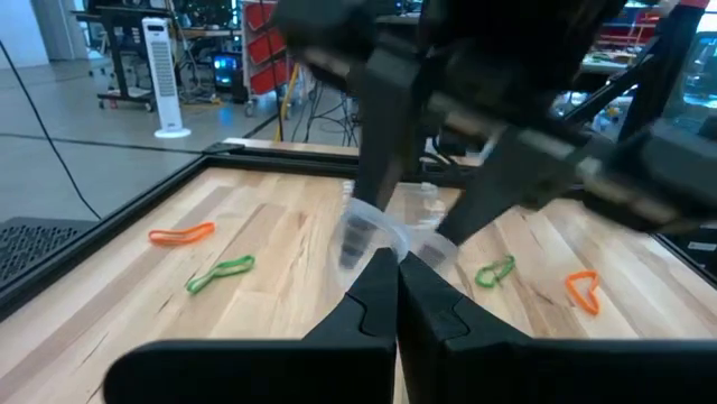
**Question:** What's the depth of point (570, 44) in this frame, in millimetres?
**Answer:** around 128 millimetres

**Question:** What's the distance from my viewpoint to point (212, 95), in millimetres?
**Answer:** around 4003 millimetres

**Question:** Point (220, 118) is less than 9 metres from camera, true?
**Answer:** yes

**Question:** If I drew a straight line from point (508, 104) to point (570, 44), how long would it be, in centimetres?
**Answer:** around 2.8 centimetres

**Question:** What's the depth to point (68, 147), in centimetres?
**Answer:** around 284.1 centimetres

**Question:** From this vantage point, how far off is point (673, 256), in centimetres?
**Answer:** around 48.9 centimetres

